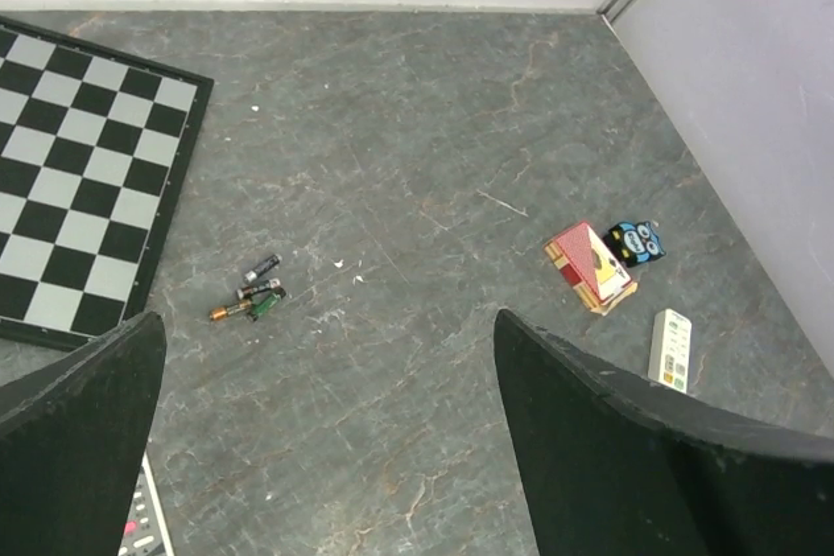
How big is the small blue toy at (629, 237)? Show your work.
True size ~ 5.4 cm
Opposite edges: (623, 222), (641, 263)
Size in pixels = sqrt((641 - 623)**2 + (263 - 222)**2) = 45 px
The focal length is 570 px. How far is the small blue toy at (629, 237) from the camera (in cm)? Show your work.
Distance = focal length * true size / size in pixels = 570 * 5.4 / 45 = 68.4 cm
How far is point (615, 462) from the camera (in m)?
0.085
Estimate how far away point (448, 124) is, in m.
0.711
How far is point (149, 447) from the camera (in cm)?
45.5
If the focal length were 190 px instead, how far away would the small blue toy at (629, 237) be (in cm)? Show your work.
Distance = focal length * true size / size in pixels = 190 * 5.4 / 45 = 22.8 cm
